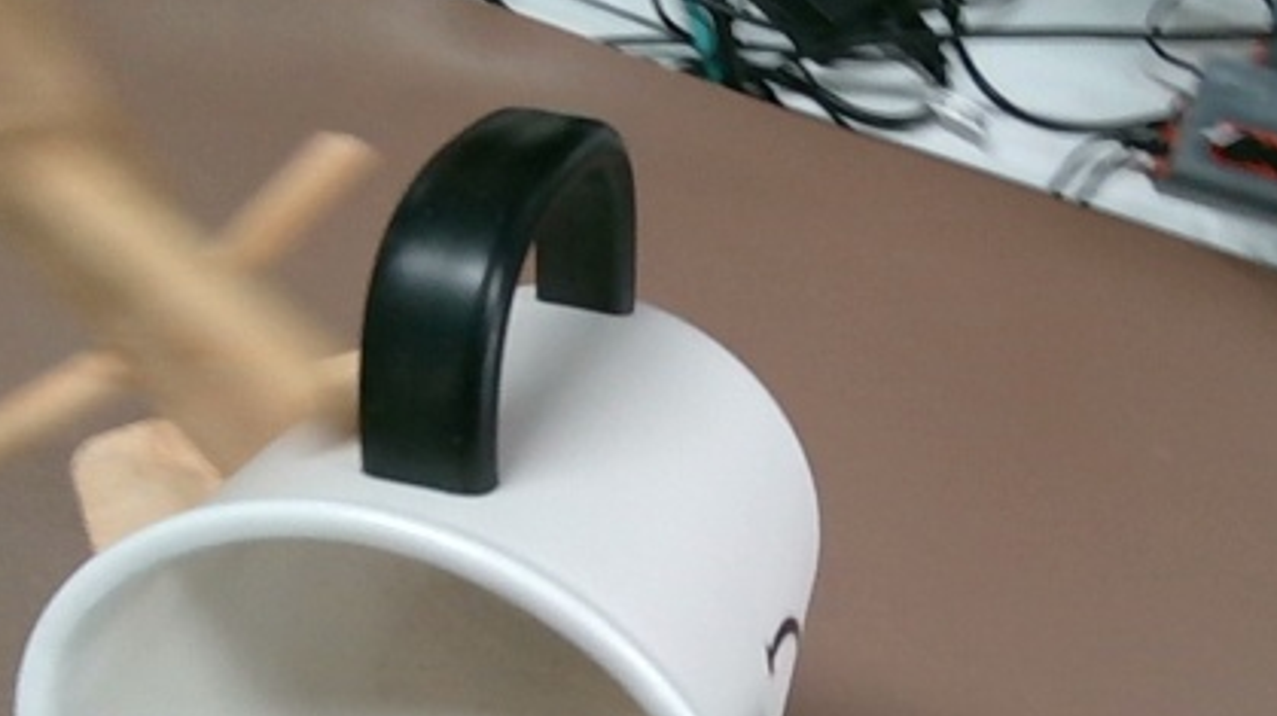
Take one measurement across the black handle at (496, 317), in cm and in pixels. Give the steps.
Physical span ≈ 4.8 cm
Edges: (462, 490), (538, 111)
Apparent span = √((538 − 462)² + (490 − 111)²) = 387 px
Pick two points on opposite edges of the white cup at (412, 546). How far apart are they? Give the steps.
Physical span ≈ 9.1 cm
Edges: (148, 527), (811, 575)
Apparent span = √((811 − 148)² + (575 − 527)²) = 665 px
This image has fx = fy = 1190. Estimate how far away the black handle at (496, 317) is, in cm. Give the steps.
Depth = focal length × physical span ÷ apparent span = 1190 × 4.8 ÷ 387 = 14.8 cm
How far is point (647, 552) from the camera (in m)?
0.143
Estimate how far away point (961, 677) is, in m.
0.483
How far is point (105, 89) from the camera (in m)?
0.508
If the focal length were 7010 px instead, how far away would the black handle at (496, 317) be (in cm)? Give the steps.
Depth = focal length × physical span ÷ apparent span = 7010 × 4.8 ÷ 387 = 86.9 cm
